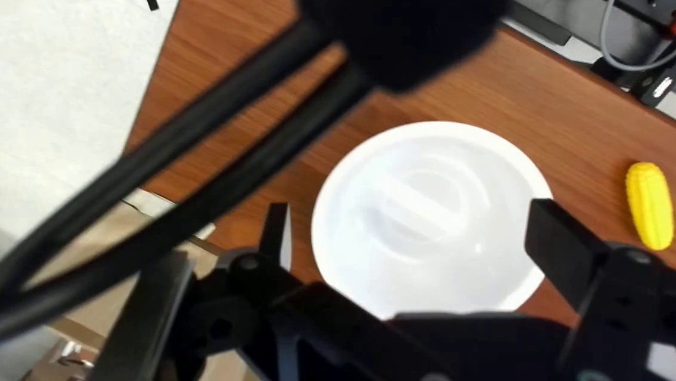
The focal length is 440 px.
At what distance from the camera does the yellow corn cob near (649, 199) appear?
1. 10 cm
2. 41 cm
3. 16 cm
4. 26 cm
2
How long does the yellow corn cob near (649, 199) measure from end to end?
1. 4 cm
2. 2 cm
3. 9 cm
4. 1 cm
3
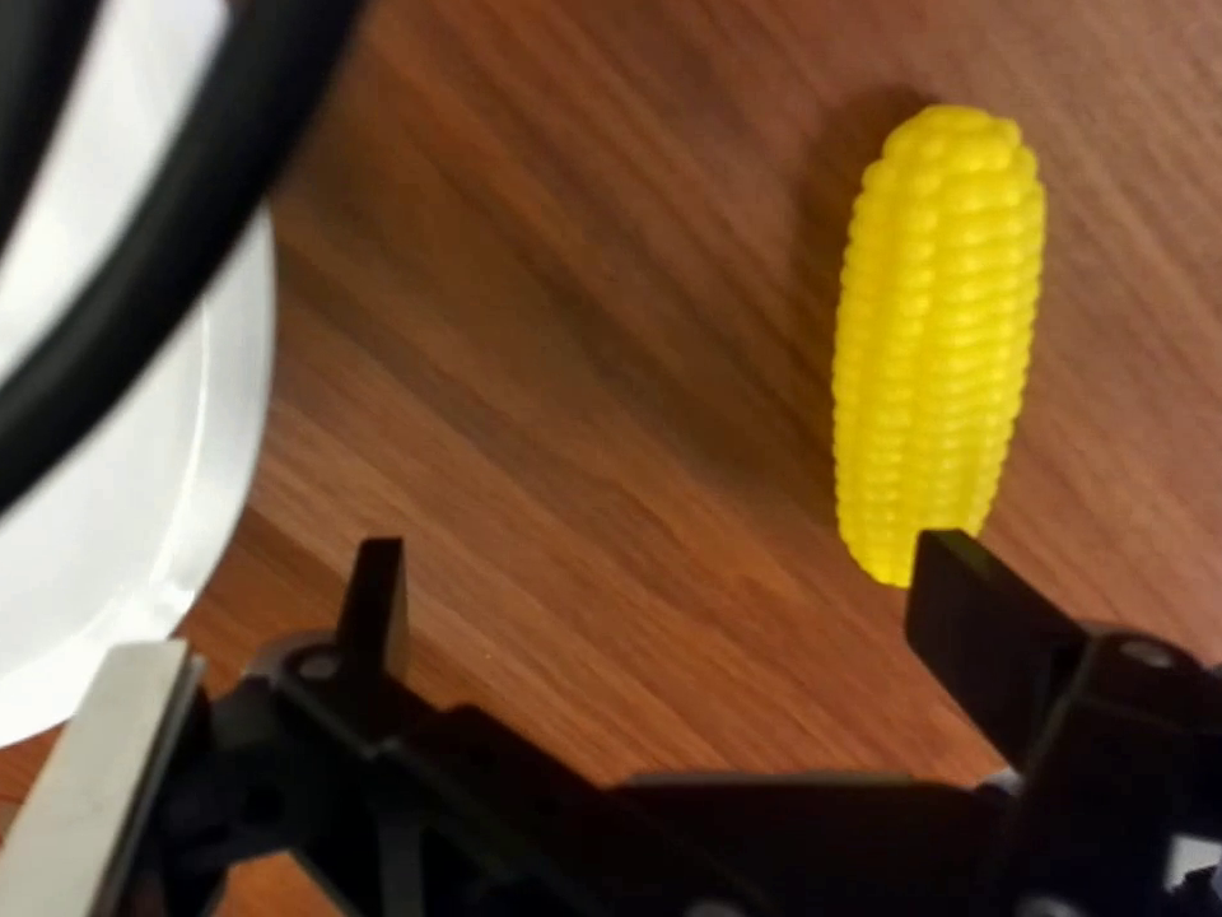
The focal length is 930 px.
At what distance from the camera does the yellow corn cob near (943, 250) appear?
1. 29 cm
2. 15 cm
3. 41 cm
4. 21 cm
2
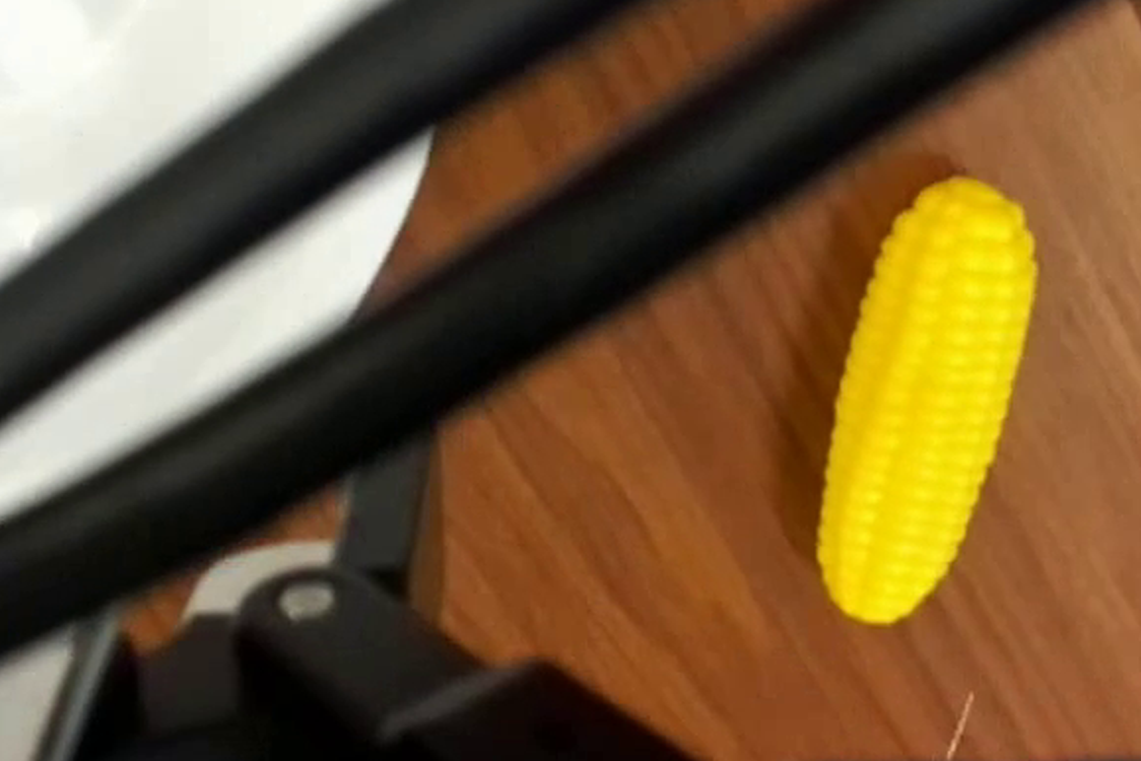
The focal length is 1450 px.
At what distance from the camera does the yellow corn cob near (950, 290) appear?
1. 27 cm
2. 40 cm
1
